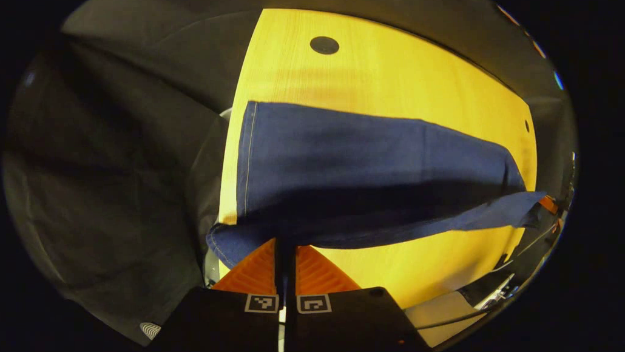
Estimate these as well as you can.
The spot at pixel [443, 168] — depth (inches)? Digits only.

12

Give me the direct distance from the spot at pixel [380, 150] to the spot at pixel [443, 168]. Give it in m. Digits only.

0.15

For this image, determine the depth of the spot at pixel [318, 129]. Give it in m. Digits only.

0.26

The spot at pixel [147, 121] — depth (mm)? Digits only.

395

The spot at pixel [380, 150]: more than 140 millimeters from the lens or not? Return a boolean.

true

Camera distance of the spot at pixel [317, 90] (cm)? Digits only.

27

